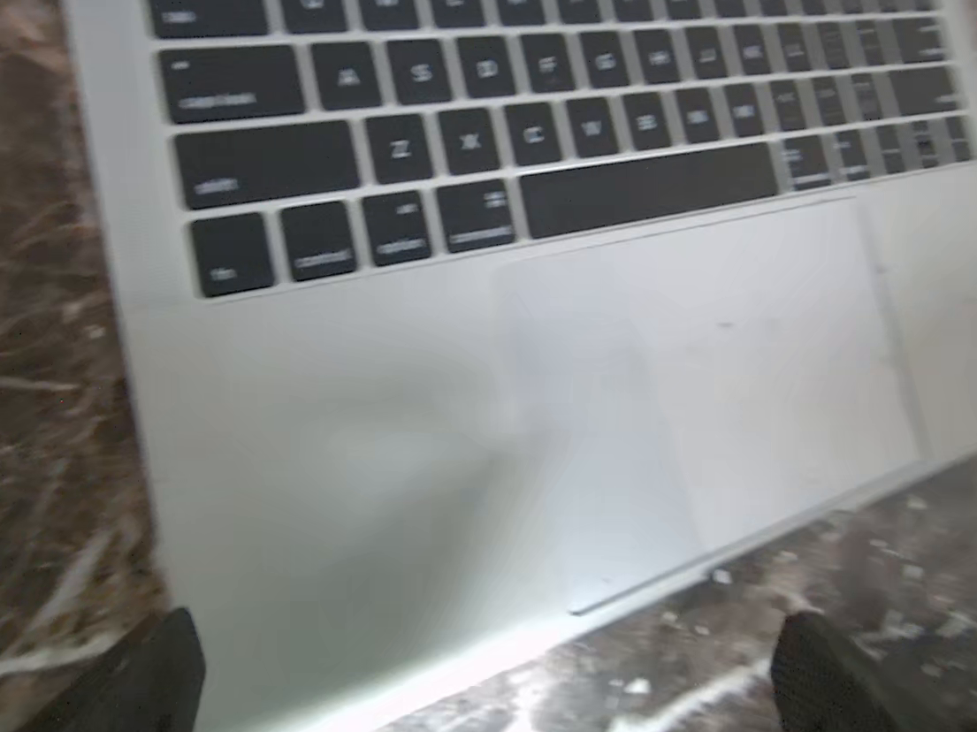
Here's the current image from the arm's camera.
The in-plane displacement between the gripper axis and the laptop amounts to 2.5 cm right and 2.6 cm up.
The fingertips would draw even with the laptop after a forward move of 8.6 cm.
